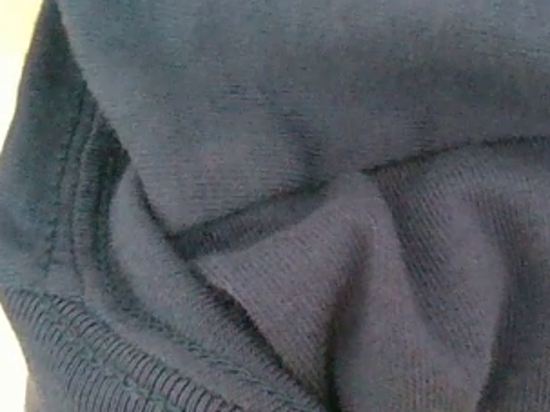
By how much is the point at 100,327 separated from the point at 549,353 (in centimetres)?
6.9

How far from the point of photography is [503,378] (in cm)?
10.9

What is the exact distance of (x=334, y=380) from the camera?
8.3cm

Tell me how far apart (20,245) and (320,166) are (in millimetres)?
42

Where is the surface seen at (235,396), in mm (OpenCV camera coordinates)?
(-4, 21, 78)

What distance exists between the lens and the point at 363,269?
88 millimetres

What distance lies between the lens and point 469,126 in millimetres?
111

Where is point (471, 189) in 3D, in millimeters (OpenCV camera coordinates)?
(30, -3, 107)

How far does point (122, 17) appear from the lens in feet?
0.319

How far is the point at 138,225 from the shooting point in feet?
0.299

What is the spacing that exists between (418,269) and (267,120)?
2.9 cm

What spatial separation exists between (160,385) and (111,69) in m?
0.042

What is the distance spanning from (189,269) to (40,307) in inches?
0.78

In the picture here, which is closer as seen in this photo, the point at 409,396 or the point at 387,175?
the point at 409,396

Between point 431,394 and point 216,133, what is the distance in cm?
4.4

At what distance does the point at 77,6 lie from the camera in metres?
0.097

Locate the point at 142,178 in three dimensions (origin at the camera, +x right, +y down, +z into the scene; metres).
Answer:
(-0.017, -0.003, 0.094)

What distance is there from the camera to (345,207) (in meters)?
0.094

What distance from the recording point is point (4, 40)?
0.664 feet

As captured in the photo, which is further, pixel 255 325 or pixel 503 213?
pixel 503 213

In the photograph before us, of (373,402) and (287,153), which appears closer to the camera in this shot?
(373,402)
